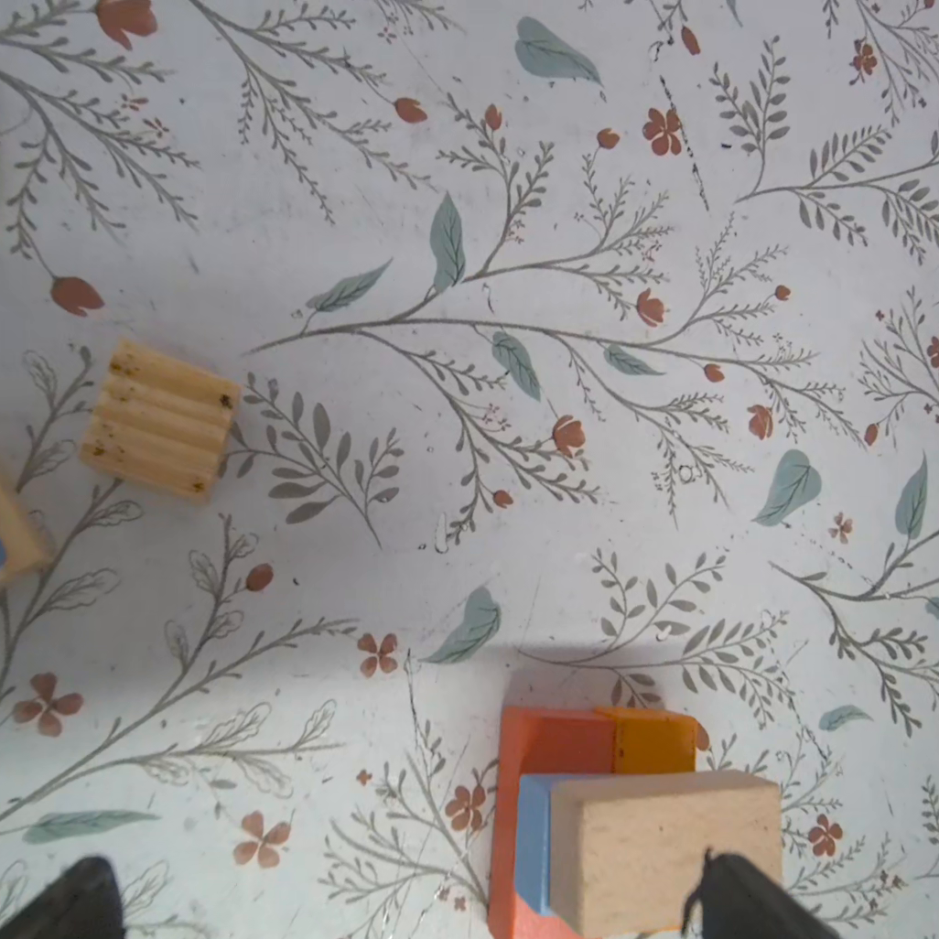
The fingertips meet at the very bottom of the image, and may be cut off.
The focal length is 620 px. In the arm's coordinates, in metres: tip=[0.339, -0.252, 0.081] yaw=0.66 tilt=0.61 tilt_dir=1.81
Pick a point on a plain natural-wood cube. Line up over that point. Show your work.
Plain natural-wood cube: pixel (161, 415)
Where the gripper would land: (334, 765)
Error right in the picture ~ -0.045 m
Error up in the picture ~ 0.084 m
Picture right, in the arm's axes = (cos(yaw), sin(yaw)) = (cos(0.66), sin(0.66)) = (0.790, 0.613)
Picture up, in the arm's axes = (-sin(yaw), cos(yaw)) = (-0.613, 0.790)
Move = error right * picture right + error up * picture up = -0.045 * (0.790, 0.613) + 0.084 * (-0.613, 0.790) = (-0.087, 0.039) m
Target = tip + move = (0.339, -0.252) + (-0.087, 0.039) = (0.252, -0.213) m
Length of the move = sqrt((-0.087)**2 + 0.039**2) = 0.095 m
Lined up before moving (within 0.02 m)? 0.095 >= 0.02, so no
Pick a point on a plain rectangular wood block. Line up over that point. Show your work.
Plain rectangular wood block: pixel (637, 830)
Where the gripper would land: (334, 765)
Error right in the picture ~ 0.063 m
Error up in the picture ~ -0.008 m
Picture right, in the arm's axes = (cos(yaw), sin(yaw)) = (cos(0.66), sin(0.66)) = (0.790, 0.613)
Picture up, in the arm's axes = (-sin(yaw), cos(yaw)) = (-0.613, 0.790)
Move = error right * picture right + error up * picture up = 0.063 * (0.790, 0.613) + (-0.008) * (-0.613, 0.790) = (0.055, 0.032) m
Target = tip + move = (0.339, -0.252) + (0.055, 0.032) = (0.394, -0.220) m
Length of the move = sqrt(0.055**2 + 0.032**2) = 0.064 m
Lined up before moving (within 0.02 m)? 0.064 >= 0.02, so no
